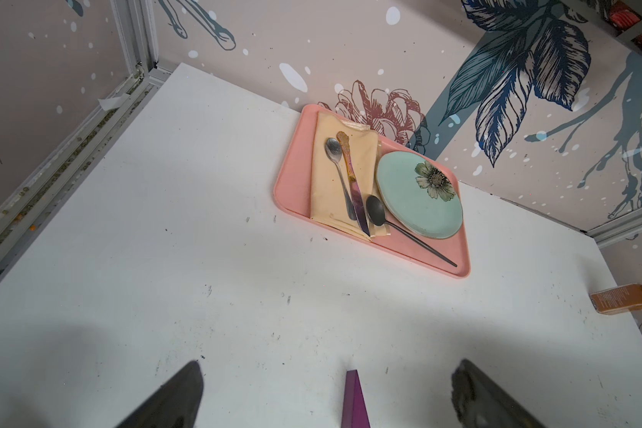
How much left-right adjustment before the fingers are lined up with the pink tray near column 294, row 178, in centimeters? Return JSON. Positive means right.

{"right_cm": -5.5}

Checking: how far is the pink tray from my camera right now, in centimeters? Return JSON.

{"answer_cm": 44.0}

